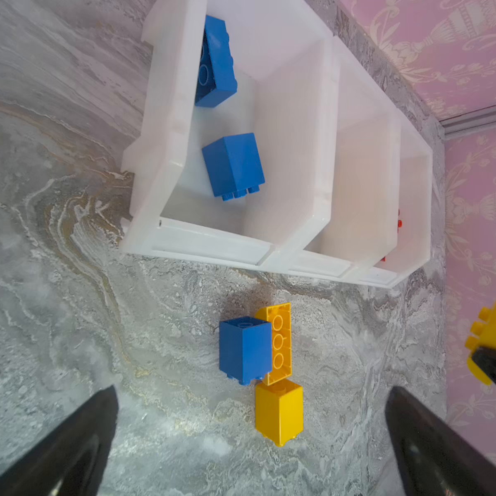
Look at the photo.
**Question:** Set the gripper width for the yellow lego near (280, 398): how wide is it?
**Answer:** ~1.7 inches.

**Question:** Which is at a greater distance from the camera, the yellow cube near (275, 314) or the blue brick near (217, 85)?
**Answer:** The yellow cube.

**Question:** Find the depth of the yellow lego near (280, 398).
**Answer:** ~9.4 inches.

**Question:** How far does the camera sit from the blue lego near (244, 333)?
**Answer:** ~8.5 inches.

